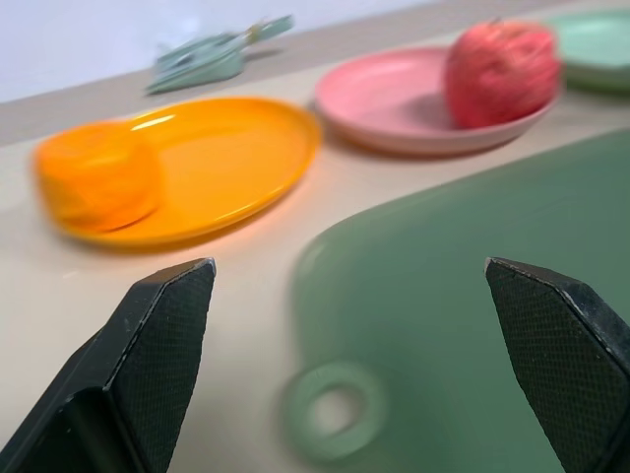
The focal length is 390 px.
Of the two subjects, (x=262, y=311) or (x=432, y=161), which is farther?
(x=432, y=161)

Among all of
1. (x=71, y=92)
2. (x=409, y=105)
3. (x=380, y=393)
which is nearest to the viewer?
(x=380, y=393)

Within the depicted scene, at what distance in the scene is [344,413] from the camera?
138 millimetres

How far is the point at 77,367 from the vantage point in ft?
0.195

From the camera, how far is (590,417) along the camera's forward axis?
0.210 ft

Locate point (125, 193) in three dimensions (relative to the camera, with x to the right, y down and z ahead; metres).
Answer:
(-0.112, -0.026, 0.228)

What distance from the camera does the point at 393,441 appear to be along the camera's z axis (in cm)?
12.8

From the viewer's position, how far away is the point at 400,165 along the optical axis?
274 millimetres

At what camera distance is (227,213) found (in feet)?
0.728

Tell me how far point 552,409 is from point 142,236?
0.208 meters

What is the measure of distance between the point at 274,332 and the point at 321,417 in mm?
46

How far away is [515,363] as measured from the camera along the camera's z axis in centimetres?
8.8

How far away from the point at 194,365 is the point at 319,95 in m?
0.302

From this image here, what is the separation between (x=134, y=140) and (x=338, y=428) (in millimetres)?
201

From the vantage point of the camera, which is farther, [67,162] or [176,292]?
[67,162]

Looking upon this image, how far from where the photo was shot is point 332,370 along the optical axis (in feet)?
0.499

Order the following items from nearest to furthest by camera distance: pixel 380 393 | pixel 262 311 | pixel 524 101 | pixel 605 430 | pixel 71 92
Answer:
1. pixel 605 430
2. pixel 380 393
3. pixel 262 311
4. pixel 524 101
5. pixel 71 92

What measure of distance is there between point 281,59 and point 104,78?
0.265 m

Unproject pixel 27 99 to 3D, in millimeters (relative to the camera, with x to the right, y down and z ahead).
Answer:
(-405, -195, 541)

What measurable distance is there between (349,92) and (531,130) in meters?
0.163

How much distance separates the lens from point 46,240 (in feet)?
0.827

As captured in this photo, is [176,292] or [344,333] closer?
[176,292]

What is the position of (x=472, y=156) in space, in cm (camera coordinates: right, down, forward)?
(11.0, -5.7, 27.1)
